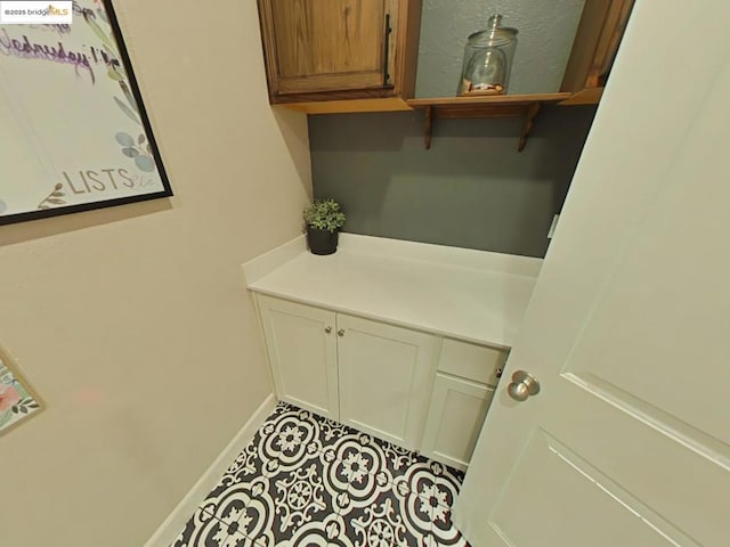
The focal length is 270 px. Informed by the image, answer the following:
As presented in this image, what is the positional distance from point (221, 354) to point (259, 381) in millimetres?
340

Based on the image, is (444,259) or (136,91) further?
(444,259)

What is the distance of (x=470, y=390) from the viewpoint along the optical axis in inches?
38.7

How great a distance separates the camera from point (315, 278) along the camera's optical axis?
1248mm

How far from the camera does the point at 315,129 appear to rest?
4.56ft

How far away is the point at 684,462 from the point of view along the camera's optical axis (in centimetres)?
47

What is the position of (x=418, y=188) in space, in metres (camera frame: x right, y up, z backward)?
(0.26, 0.42, -1.33)

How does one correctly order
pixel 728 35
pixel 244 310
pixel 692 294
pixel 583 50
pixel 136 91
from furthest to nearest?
pixel 244 310 > pixel 583 50 > pixel 136 91 > pixel 692 294 > pixel 728 35

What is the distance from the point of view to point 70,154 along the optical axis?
1.93 feet

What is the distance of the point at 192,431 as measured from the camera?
105 centimetres

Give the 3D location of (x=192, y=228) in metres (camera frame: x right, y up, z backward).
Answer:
(-0.58, 0.15, -0.90)

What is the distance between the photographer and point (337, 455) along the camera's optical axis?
1.32m

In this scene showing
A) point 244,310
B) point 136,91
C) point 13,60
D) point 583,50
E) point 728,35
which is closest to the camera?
point 728,35

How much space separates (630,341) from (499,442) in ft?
1.62

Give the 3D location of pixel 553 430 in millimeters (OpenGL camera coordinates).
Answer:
(464, -385, -656)

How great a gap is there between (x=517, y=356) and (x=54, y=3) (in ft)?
4.16

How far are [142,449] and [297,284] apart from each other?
75cm

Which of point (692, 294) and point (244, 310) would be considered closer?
point (692, 294)

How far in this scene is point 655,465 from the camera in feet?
1.67

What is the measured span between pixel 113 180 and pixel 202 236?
29 centimetres

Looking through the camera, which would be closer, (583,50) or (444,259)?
(583,50)

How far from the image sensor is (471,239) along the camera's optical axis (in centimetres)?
132

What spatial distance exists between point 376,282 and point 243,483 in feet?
3.58
